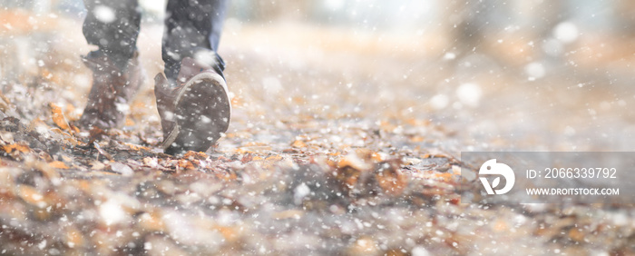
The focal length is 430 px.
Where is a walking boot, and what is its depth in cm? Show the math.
Pixel: (192, 107)
Endpoints: (187, 151), (197, 61)
Size in pixels = √((197 − 187)² + (151 − 61)²) = 91 px
Real size ≈ 23.0 cm
Distance = focal length × real size / size in pixels = 430 × 23.0 / 91 = 108.7 cm
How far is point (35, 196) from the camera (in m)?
0.75
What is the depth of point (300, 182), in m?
0.93
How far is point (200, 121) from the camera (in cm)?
109.0
